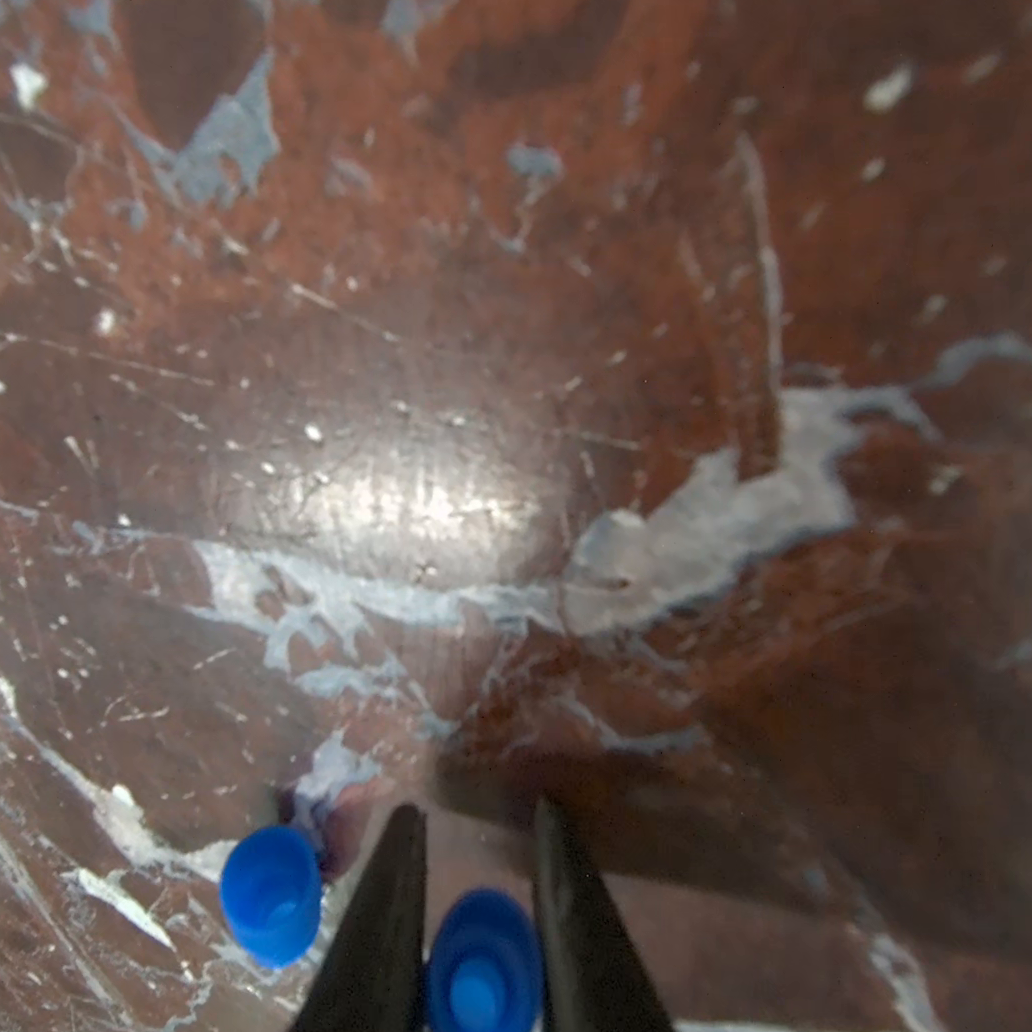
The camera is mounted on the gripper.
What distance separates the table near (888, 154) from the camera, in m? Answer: Around 0.05 m.
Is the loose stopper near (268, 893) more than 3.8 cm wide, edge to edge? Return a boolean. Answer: False
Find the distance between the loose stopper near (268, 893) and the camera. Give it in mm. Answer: Around 108 mm.
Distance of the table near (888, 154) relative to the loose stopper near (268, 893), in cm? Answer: Around 12 cm.
